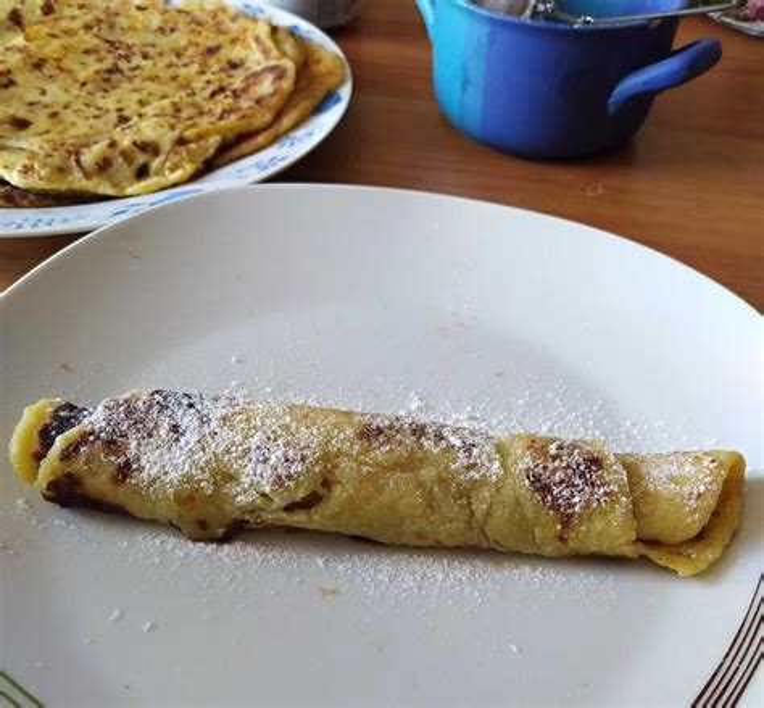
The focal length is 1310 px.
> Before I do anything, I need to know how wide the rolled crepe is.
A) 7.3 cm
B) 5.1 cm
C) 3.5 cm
C
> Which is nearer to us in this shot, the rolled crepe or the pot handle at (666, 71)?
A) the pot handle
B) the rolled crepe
B
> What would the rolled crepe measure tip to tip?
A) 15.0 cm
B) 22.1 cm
B
